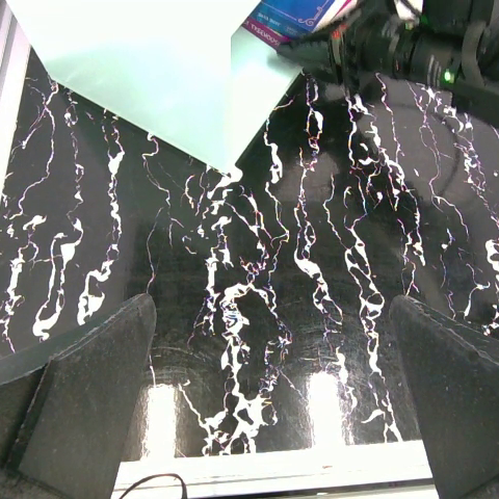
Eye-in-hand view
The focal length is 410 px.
Q1. How far must the arm move sideways so the gripper is aligned with the blue book in centimetres?
A1. 1.0 cm to the right.

Q2. If I'm looking through this camera, how far away is the blue book in centimetres?
A2. Approximately 46.1 cm.

